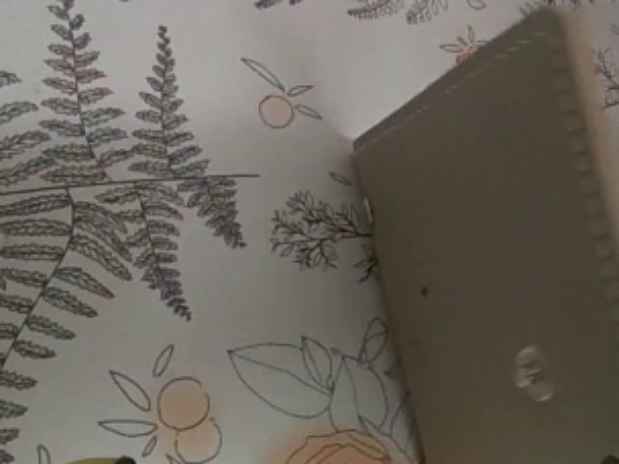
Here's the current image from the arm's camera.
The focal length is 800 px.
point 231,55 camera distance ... 0.18 m
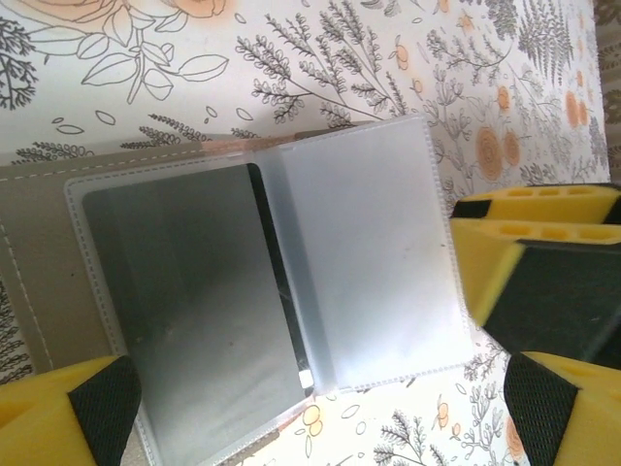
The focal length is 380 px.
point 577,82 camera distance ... 0.42 m
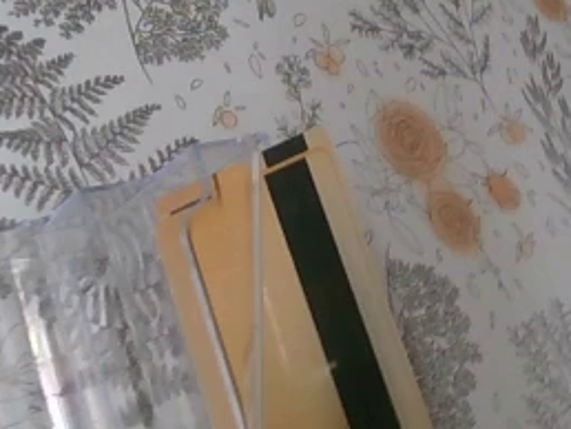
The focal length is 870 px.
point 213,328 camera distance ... 0.23 m
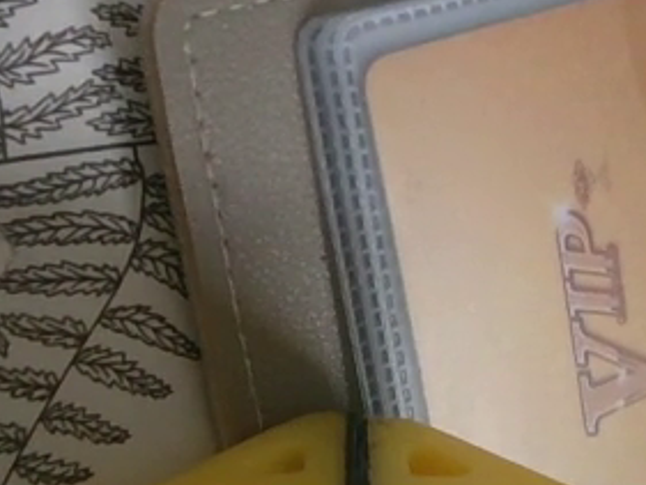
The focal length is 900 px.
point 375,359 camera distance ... 0.09 m
